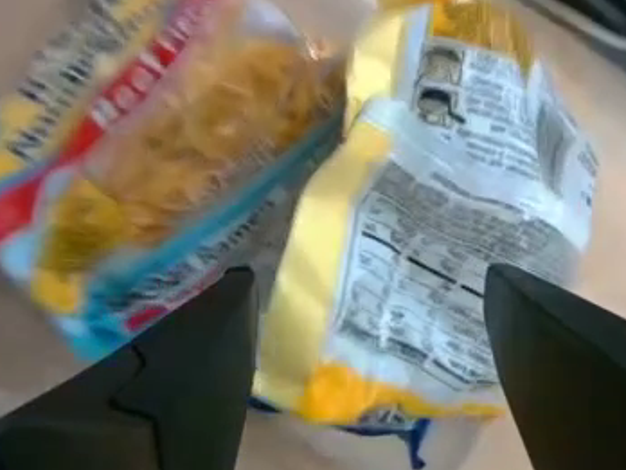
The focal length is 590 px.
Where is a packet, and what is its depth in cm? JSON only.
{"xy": [450, 189], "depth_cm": 13.5}
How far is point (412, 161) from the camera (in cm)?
13.2
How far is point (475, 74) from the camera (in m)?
0.141
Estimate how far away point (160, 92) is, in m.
0.168
